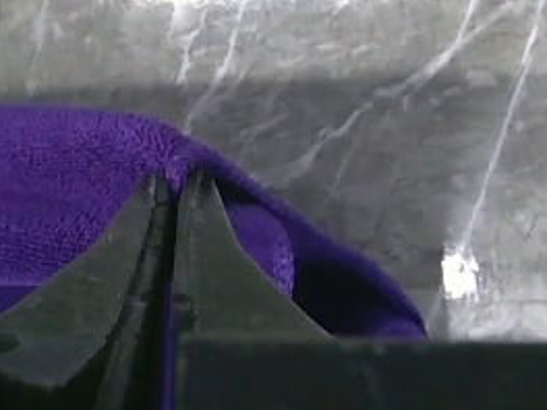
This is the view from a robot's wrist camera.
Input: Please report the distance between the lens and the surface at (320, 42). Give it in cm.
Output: 27.5
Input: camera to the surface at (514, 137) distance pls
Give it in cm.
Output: 25.7
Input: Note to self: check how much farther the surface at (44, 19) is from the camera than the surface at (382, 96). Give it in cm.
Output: 5.0
